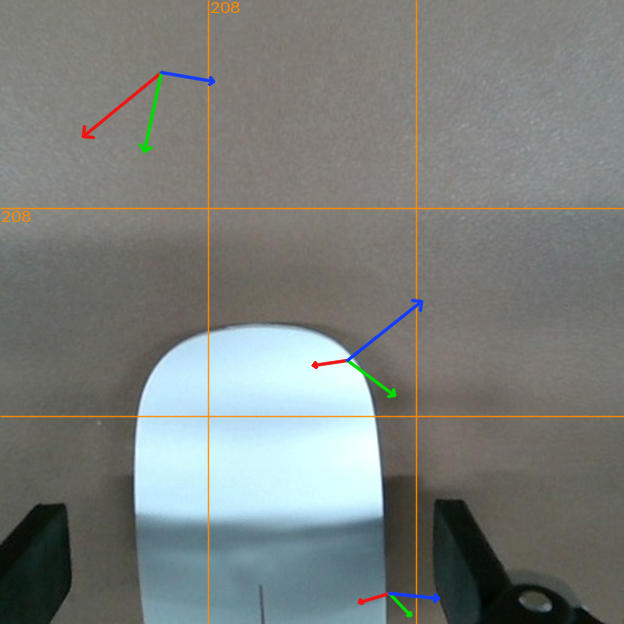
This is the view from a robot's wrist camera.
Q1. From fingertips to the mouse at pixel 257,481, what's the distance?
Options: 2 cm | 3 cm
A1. 2 cm

